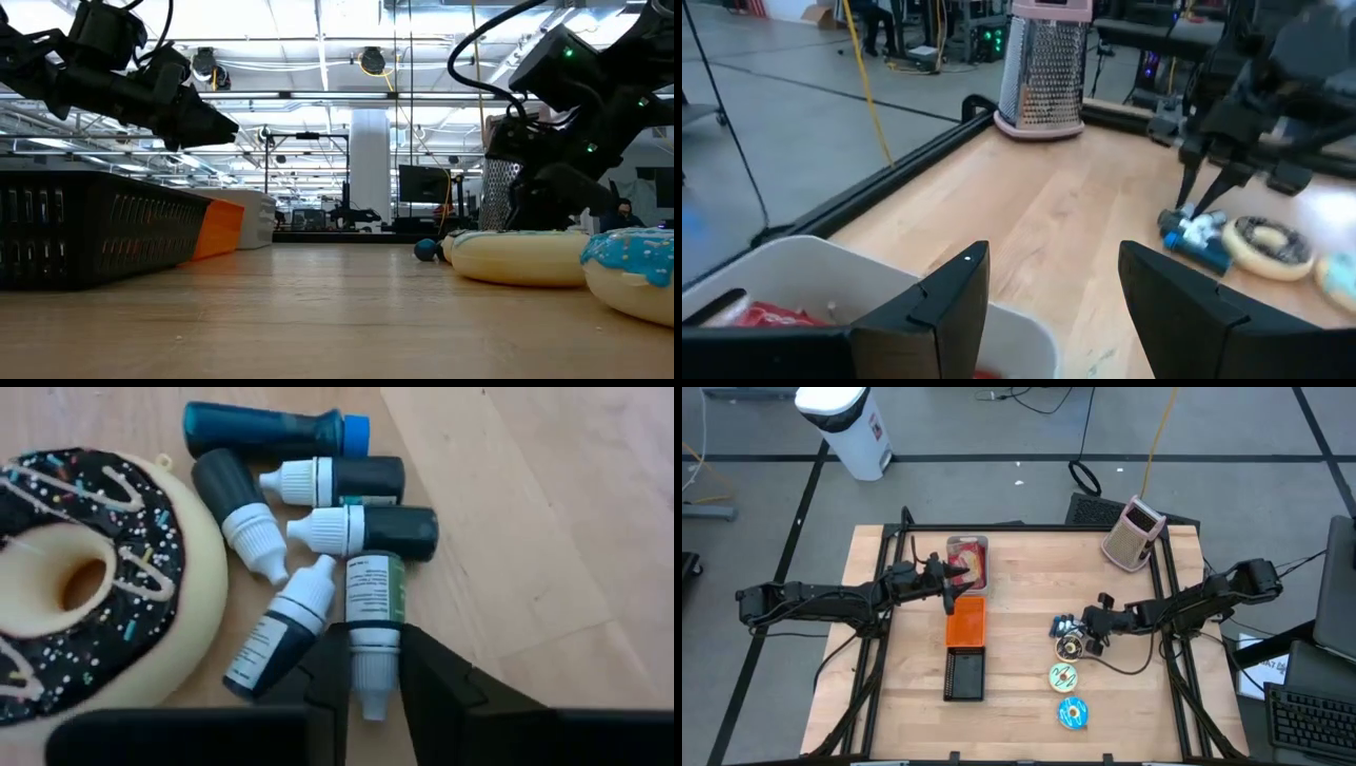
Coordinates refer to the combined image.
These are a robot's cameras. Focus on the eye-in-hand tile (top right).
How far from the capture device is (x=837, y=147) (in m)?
2.30

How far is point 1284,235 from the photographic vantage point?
1.173 ft

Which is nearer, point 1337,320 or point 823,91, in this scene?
point 1337,320

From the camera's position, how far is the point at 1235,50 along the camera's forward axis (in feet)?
1.31

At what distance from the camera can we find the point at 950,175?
1.533 feet

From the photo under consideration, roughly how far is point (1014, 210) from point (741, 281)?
263 millimetres

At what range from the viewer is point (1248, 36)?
0.38 meters

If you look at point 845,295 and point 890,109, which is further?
point 890,109

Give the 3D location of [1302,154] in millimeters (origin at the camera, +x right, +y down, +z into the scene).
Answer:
(471, -65, 566)

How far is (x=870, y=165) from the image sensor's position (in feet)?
6.98

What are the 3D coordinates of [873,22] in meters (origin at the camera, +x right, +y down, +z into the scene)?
(-1.875, -2.151, 4.267)

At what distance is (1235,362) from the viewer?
0.186ft

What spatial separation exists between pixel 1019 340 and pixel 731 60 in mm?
5152

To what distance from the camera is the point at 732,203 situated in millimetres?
1694

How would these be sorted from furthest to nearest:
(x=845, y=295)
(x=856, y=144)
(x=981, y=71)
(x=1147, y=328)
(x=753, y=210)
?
(x=981, y=71) > (x=856, y=144) > (x=753, y=210) > (x=845, y=295) > (x=1147, y=328)

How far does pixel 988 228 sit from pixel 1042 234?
60 mm

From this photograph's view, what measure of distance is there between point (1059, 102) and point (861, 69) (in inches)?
31.28
